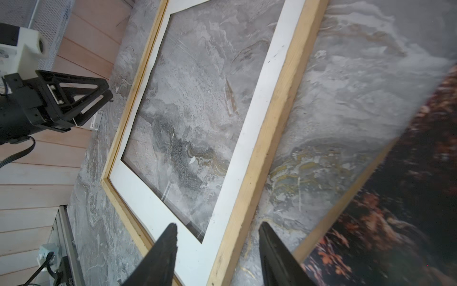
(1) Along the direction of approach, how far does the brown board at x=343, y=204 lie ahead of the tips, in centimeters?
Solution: 2.1 centimeters.
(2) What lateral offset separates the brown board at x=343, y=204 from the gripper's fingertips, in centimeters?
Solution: Right: 9.3 centimeters.
